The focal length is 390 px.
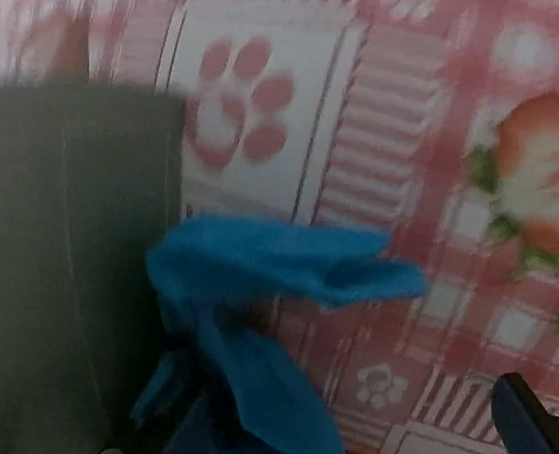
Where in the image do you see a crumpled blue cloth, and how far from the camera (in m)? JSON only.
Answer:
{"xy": [271, 348], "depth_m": 0.124}

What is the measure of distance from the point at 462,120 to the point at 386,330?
0.071 metres

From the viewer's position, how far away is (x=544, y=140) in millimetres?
88

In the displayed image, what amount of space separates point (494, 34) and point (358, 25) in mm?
40

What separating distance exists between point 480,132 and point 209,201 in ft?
0.304

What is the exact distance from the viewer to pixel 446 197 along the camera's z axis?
0.104m

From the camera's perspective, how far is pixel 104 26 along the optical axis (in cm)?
14.5

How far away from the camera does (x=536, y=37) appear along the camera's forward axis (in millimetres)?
83

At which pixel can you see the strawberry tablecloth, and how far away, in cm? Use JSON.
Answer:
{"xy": [553, 34], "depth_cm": 8.0}

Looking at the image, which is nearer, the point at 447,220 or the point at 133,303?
the point at 447,220

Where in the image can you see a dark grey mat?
(45,255)

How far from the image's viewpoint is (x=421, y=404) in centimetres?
11.9

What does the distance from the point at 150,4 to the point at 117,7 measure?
2.2cm

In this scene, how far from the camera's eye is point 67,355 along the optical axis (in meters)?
0.102

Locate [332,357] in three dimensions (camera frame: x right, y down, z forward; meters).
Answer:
(0.018, 0.046, 0.130)

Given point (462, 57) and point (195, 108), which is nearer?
point (462, 57)

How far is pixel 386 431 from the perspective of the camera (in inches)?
5.00

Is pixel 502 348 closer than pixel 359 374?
Yes

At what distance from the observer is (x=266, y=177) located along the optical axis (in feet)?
0.414

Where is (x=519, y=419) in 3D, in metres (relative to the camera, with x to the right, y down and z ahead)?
(0.064, 0.052, 0.080)
